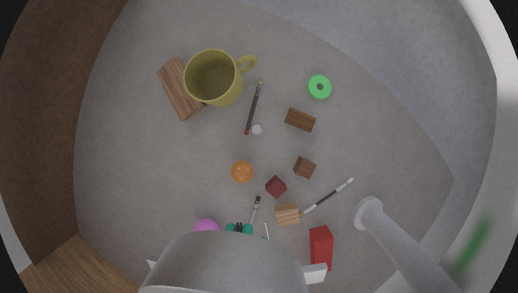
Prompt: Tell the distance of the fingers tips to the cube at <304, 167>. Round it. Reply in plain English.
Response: Estimated at 0.19 meters.

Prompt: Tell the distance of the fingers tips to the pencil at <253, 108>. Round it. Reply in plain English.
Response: Estimated at 0.22 meters.

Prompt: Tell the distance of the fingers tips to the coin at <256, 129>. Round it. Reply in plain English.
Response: Estimated at 0.21 meters.

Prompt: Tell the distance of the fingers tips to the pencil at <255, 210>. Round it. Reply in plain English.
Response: Estimated at 0.21 meters.

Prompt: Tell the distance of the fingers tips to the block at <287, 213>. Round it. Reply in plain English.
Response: Estimated at 0.20 meters.

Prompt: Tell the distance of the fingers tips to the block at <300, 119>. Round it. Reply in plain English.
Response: Estimated at 0.22 meters.

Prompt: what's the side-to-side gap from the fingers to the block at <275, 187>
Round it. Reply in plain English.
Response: 0.05 meters right or so.

